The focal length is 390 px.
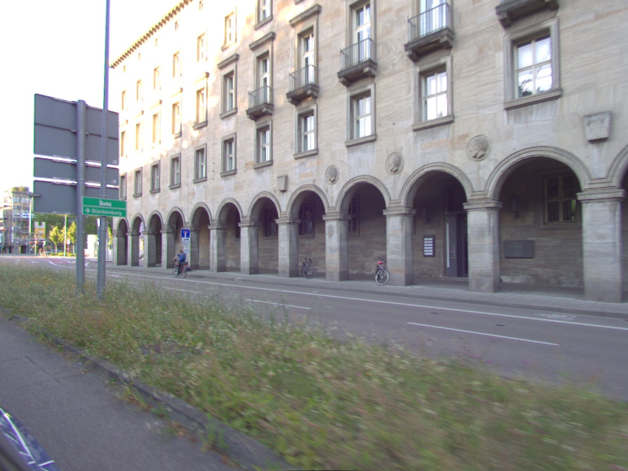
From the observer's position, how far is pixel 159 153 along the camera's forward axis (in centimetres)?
3303

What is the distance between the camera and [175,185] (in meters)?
30.7

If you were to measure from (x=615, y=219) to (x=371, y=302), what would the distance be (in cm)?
758

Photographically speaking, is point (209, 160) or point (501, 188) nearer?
point (501, 188)

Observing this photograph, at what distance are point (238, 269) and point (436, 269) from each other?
15913mm

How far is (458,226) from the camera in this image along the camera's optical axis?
1827 centimetres

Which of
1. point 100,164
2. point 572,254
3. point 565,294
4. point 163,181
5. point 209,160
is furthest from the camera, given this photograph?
point 163,181

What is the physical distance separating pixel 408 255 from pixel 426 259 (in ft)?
11.1

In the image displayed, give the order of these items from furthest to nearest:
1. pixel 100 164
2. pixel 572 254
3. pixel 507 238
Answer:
pixel 507 238 → pixel 572 254 → pixel 100 164

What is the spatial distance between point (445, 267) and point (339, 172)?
672 cm

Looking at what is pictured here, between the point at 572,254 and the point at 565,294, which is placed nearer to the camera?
the point at 565,294

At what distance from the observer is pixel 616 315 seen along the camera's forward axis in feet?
32.4

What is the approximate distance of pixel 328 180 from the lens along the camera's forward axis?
63.5 feet

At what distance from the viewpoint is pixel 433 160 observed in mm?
15471

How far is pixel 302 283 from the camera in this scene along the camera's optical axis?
61.3ft

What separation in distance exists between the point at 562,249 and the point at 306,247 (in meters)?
14.5

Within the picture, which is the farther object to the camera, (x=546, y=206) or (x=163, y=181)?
(x=163, y=181)

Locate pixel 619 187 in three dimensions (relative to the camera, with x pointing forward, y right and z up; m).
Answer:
(11.32, 9.04, 1.38)

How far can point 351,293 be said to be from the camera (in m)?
15.6

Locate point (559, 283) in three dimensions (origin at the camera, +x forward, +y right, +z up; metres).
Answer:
(15.23, 9.72, -1.83)

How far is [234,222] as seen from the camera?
3122 cm

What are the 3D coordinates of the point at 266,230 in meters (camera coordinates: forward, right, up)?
(28.48, -3.44, 0.35)

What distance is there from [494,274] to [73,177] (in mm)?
13450
